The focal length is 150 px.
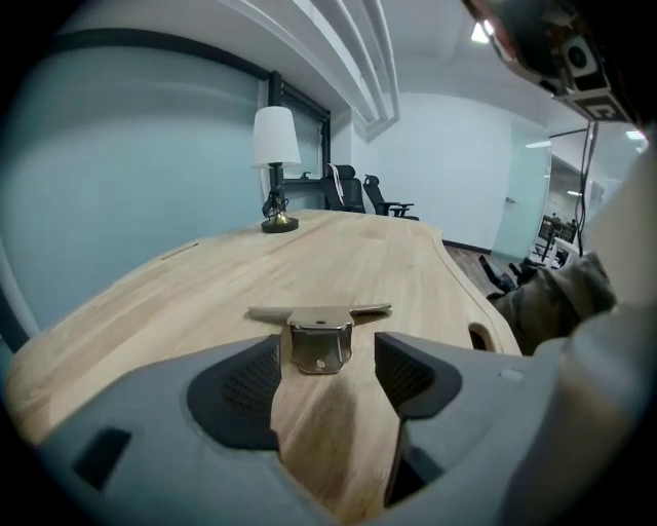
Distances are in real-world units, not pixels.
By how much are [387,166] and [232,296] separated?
2.700 metres

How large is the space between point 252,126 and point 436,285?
1297 mm

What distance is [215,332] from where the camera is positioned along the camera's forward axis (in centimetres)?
15.2

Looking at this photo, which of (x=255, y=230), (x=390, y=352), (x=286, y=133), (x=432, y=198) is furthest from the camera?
(x=432, y=198)

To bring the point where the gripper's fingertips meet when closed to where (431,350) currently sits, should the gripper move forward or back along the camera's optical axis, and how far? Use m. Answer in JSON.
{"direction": "back", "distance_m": 0.054}

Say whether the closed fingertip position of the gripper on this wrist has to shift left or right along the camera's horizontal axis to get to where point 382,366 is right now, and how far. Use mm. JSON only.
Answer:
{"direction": "right", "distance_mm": 24}

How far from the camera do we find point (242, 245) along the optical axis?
1.310ft

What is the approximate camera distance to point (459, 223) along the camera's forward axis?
2.009 metres

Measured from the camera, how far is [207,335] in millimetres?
146

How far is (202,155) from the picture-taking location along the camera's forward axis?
23.31 inches

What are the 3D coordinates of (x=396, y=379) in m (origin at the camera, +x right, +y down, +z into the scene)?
(0.035, 0.061, 0.065)

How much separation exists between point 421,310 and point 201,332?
0.282m

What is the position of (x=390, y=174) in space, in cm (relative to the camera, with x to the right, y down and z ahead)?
(98.0, -138.1, 217.5)

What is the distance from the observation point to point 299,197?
1.434 metres

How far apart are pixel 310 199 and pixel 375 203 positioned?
0.869m

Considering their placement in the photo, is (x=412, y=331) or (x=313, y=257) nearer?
(x=412, y=331)

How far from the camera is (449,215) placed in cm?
203.9

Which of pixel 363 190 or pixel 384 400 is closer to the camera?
pixel 384 400

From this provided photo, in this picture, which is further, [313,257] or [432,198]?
[432,198]

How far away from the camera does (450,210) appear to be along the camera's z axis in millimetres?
2002

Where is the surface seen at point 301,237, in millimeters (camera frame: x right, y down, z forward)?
(-80, -68, 445)

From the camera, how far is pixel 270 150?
35.9 centimetres

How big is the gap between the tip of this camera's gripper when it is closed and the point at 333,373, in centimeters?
4.8

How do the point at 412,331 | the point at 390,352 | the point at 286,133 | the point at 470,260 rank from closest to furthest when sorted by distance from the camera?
1. the point at 390,352
2. the point at 412,331
3. the point at 286,133
4. the point at 470,260

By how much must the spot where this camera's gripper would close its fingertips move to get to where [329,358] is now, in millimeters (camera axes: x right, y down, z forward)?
(-8, 28, 7)

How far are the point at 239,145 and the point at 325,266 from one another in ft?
3.394

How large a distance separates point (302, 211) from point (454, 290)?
0.817 meters
